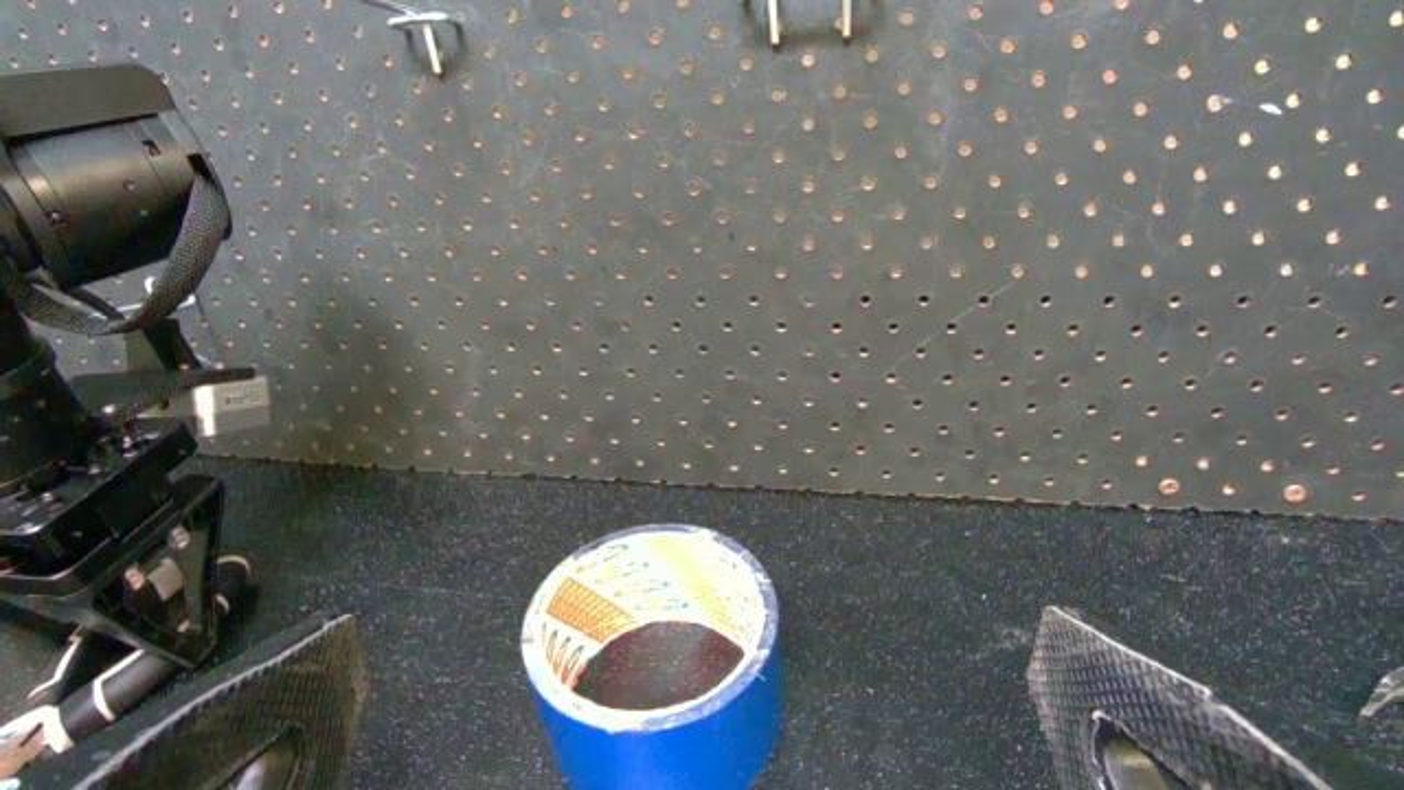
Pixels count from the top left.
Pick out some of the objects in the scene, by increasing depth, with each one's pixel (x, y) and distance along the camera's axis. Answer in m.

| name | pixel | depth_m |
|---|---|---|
| blue tape roll | [624, 580] | 0.288 |
| black pegboard | [1060, 251] | 0.306 |

